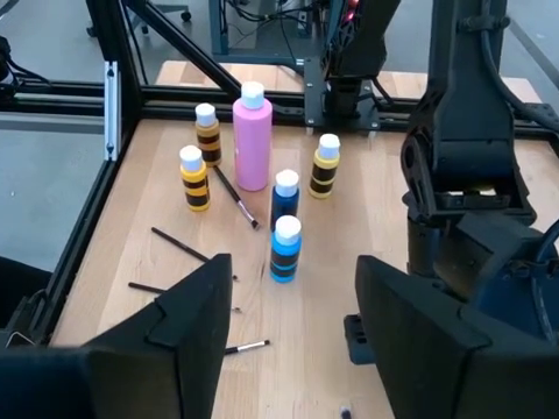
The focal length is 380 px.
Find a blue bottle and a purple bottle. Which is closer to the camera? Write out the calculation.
Blue bottle: at (285, 236), depth ≈ 40.4 cm
Purple bottle: at (253, 106), depth ≈ 46.0 cm
Comparison: 40.4 < 46.0
Closer to the camera: blue bottle
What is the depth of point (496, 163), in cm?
29.1
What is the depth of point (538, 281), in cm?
24.7
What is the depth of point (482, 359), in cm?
5.6
